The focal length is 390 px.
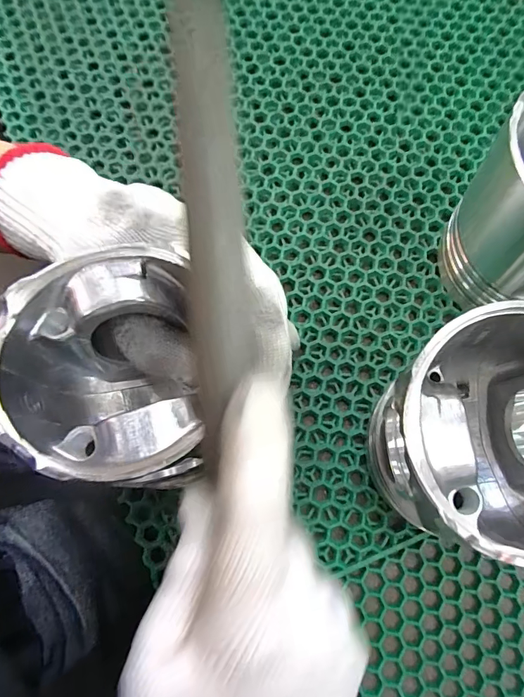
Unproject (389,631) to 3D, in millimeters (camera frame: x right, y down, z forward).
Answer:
(67, 148, 182)

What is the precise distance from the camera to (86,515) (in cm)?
32.5

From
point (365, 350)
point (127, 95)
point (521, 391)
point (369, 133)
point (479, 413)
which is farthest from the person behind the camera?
point (127, 95)

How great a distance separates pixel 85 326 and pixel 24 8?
1.057ft

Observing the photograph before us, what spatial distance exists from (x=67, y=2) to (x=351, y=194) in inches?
10.54

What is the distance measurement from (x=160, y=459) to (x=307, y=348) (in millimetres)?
123

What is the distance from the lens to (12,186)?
0.657ft

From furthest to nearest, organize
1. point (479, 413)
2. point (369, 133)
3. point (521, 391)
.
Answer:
1. point (369, 133)
2. point (479, 413)
3. point (521, 391)

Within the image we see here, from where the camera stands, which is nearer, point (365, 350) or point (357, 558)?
point (357, 558)

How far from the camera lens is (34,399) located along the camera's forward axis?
0.565 ft

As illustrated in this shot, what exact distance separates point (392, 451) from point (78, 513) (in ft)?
0.881

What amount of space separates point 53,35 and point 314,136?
0.691 ft

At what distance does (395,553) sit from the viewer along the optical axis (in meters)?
0.196

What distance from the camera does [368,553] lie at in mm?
195

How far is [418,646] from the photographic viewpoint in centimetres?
17.7

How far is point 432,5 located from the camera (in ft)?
1.676

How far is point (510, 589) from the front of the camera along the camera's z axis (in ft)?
0.597

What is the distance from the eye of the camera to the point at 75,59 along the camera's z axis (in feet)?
1.095

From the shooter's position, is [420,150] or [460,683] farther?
[420,150]

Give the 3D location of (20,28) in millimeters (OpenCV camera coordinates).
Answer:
(-173, -231, 349)

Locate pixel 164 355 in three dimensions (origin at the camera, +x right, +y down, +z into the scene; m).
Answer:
(-0.041, 0.005, 0.179)

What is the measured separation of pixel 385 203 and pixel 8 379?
0.232 metres

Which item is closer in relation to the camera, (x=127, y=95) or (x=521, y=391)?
(x=521, y=391)
